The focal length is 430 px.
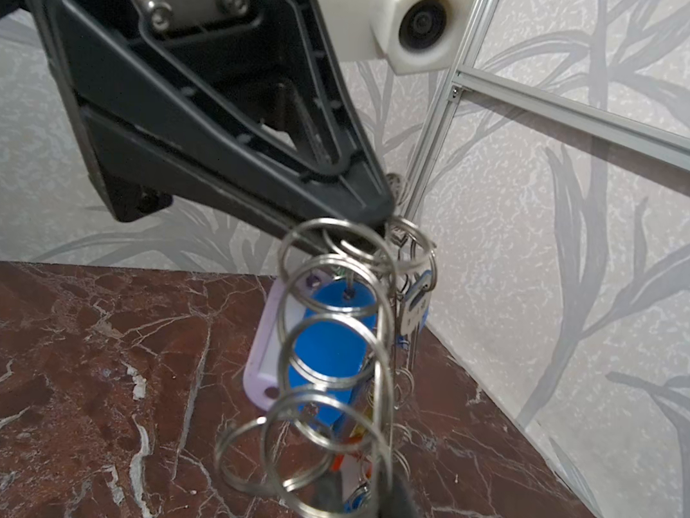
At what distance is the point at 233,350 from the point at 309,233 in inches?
19.17

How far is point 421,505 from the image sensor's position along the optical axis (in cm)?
44.8

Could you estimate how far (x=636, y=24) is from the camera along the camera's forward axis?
1.785 feet

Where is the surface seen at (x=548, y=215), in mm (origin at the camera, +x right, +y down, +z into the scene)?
(301, -60, 635)

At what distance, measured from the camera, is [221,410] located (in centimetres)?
46.7

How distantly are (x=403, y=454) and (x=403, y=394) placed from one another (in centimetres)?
9.9

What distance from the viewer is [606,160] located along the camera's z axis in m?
0.57

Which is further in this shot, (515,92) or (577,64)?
(515,92)

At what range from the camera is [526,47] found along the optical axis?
0.68 metres

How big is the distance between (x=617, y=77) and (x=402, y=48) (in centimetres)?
54.2

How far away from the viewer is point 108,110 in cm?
10.1

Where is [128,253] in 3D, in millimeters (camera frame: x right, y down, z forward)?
(-341, -9, 697)

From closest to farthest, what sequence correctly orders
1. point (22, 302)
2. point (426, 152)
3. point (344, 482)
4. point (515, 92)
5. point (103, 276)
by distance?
point (344, 482) → point (22, 302) → point (103, 276) → point (515, 92) → point (426, 152)

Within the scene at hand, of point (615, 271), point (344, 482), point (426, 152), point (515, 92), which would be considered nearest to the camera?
point (344, 482)

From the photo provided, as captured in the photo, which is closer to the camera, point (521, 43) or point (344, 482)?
point (344, 482)

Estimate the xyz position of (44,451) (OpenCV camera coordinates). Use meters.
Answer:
(-0.248, 0.148, 0.370)

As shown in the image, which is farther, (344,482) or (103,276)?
(103,276)

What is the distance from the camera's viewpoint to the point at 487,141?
0.73 metres

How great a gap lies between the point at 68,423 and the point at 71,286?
211 millimetres

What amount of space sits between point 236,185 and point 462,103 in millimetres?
767

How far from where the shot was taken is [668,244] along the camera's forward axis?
505mm

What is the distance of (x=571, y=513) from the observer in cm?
50.5

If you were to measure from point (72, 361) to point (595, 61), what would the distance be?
2.397 ft
